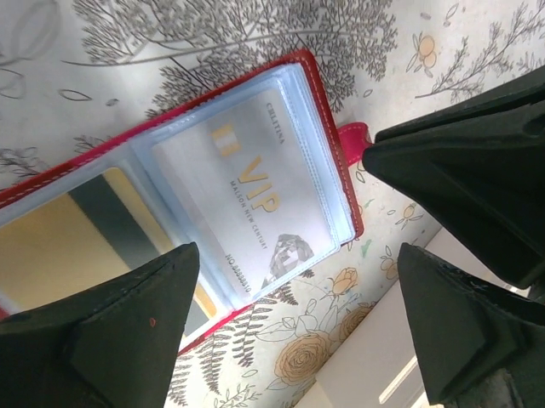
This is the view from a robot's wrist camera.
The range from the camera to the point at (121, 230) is 149 mm.
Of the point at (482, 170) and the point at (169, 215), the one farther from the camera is the point at (169, 215).
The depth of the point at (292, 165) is 166 mm.
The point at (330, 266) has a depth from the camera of 209 mm.
